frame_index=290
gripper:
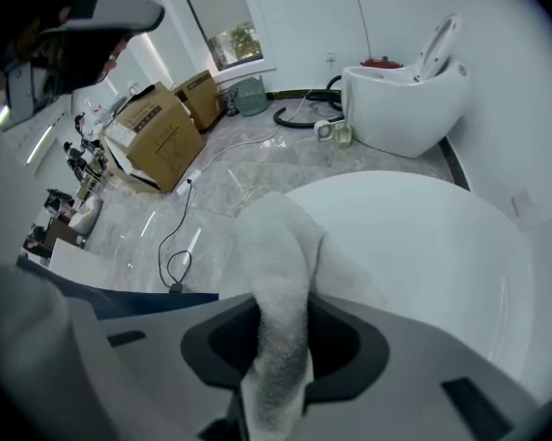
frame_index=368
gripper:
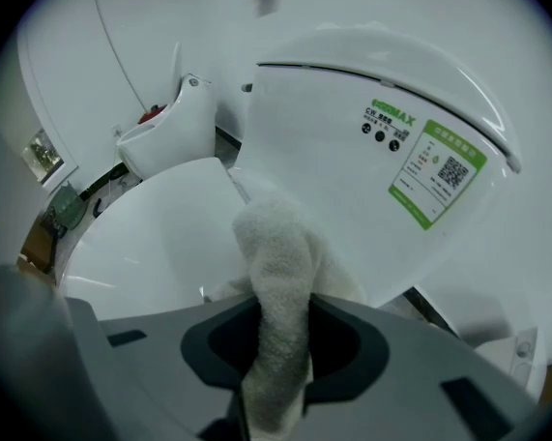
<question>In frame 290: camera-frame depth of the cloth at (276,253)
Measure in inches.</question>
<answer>3.9</answer>
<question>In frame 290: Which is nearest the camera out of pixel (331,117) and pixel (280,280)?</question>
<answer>pixel (280,280)</answer>
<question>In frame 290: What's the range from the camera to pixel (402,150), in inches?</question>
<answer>24.0</answer>
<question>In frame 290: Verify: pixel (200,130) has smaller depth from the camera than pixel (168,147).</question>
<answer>no</answer>
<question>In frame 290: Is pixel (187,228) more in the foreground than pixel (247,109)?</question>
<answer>yes</answer>
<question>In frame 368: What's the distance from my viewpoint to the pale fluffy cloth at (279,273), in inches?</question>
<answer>3.6</answer>
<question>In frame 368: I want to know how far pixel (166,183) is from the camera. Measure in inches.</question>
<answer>8.8</answer>
